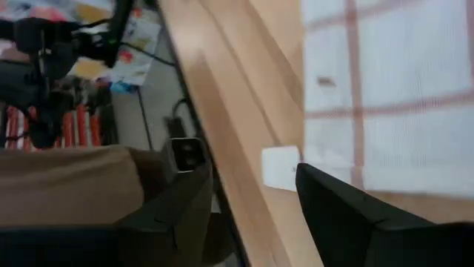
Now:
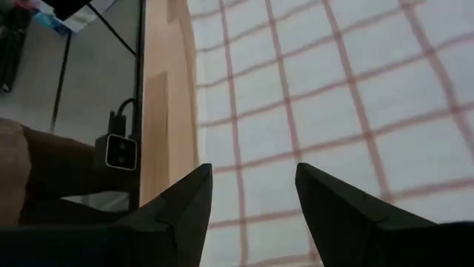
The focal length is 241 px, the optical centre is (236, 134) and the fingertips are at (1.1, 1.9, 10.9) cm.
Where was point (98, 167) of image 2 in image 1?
[170, 176]
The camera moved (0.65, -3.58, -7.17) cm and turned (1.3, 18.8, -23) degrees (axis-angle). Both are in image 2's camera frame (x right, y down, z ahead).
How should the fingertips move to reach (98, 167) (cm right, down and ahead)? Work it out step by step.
In image 1: (170, 176)
Lens distortion: small
Without the rotation = (170, 176) rotated by (-1.3, -18.8, 23) degrees = (59, 137)
Parallax in x = 59 − 98 = -39 px
Pixels from centre = 59 − 236 = -177 px
Depth = (focal length × move right − pixels from centre × move ahead) ÷ parallax = (241 × 0.65 − (-177) × (-7.17)) ÷ (-39) = (156.65 − 1269.09) ÷ (-39) = -1112.44 ÷ (-39) = 28.5 cm
Right of the camera = (x − centre x) × depth ÷ focal length = (98 − 236) × 28.5 ÷ 241 = -16.3 cm
Down from the camera = (y − centre y) × depth ÷ focal length = (167 − 134) × 28.5 ÷ 241 = 3.9 cm
From the fingertips = (right, down, depth) − fingertips = (-16.3, 3.9, 28.5) − (1.1, 1.9, 10.9) = (-17.4, 2.0, 17.6) cm
If I closed now, would that point be between the fingertips? no
